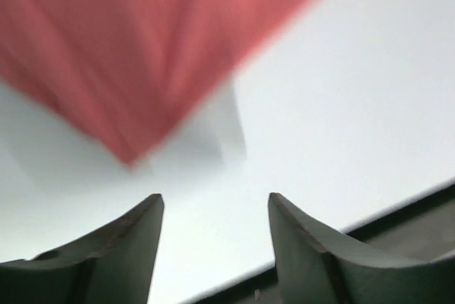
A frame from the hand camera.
the red cloth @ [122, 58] forward offset from the jaw tips along the gripper's axis: 32 mm.
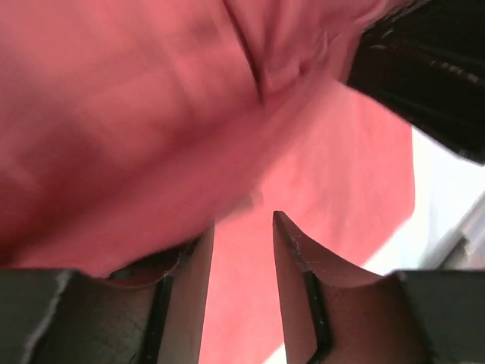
the red cloth @ [142, 134] forward offset from the jaw tips along the gripper's axis: 10 mm.
